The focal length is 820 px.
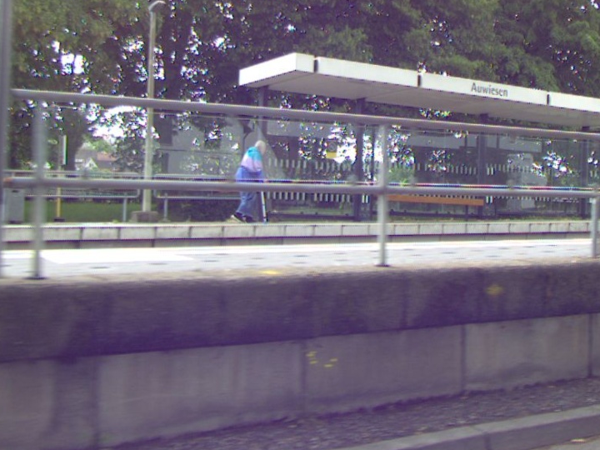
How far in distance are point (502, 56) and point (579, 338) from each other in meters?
26.6

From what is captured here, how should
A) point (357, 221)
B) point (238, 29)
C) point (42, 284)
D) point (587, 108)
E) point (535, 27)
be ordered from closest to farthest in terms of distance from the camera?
point (42, 284)
point (357, 221)
point (587, 108)
point (238, 29)
point (535, 27)

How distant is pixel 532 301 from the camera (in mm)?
5495

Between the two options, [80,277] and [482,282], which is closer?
[80,277]

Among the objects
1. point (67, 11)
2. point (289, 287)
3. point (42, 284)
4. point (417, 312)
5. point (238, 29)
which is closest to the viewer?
point (42, 284)

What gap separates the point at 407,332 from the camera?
5079 mm

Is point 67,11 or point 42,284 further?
point 67,11

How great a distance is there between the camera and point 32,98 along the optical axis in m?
4.07

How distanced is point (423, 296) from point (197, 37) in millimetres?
24166

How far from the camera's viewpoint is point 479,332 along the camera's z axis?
5.43 meters

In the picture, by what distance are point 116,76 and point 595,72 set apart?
19.8m

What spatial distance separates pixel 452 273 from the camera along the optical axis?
516 cm

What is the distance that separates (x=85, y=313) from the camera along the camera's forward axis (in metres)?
3.98

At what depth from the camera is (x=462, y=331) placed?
5.28m

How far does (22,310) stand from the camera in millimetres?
3849

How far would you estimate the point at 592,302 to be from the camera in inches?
229

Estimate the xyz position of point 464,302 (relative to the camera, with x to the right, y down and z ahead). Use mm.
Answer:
(1042, 472, 5188)

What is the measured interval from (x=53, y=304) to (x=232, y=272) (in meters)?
0.93

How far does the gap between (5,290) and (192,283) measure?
910 millimetres

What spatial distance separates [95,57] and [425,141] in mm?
15395

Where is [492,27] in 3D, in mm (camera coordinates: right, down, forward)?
(7880, -7746, 33115)

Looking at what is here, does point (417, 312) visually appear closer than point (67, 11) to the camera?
Yes

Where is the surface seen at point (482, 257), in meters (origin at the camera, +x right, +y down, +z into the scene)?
(1.20, 0.20, 5.35)
